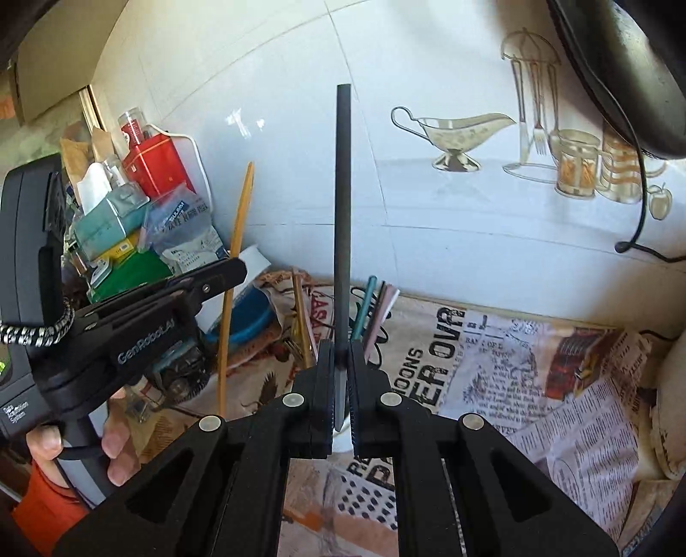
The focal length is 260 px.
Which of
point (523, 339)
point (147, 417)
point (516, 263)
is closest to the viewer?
point (516, 263)

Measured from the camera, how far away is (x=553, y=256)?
0.25m

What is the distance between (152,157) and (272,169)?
0.960 ft

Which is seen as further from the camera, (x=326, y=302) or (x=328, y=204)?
(x=326, y=302)

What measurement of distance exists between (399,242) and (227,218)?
1.210 feet

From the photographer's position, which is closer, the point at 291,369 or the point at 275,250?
the point at 291,369

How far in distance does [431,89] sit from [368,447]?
29.5 cm

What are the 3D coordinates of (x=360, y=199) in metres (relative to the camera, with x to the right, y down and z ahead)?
(0.035, -0.114, 0.348)

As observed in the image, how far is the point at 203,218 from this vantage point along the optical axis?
46.7cm

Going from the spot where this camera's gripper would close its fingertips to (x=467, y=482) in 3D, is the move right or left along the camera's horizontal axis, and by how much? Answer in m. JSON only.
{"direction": "right", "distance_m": 0.034}

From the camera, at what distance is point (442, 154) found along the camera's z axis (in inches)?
9.87

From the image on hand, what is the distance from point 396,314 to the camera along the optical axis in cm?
43.9

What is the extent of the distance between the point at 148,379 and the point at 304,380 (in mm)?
487

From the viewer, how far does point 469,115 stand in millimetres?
203

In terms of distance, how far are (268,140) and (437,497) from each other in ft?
1.37

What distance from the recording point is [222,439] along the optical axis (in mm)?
62

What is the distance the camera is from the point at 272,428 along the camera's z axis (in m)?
0.07

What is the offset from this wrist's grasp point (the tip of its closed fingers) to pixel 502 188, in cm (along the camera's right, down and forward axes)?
(18.5, -14.2, 10.9)

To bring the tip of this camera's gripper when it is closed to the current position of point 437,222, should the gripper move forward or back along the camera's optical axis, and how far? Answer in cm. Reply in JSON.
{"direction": "forward", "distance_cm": 18.4}

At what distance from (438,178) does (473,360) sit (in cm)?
26.3

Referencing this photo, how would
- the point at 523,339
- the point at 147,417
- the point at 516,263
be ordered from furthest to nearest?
1. the point at 147,417
2. the point at 523,339
3. the point at 516,263

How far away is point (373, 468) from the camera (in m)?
0.28

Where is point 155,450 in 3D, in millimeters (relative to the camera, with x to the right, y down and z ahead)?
(-345, 321, 342)

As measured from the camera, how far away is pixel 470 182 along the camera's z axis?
25.5 centimetres

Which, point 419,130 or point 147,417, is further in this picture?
point 147,417

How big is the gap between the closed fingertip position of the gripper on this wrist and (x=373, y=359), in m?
0.29

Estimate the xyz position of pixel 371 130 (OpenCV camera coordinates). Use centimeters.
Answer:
(4.3, -17.9, 27.0)
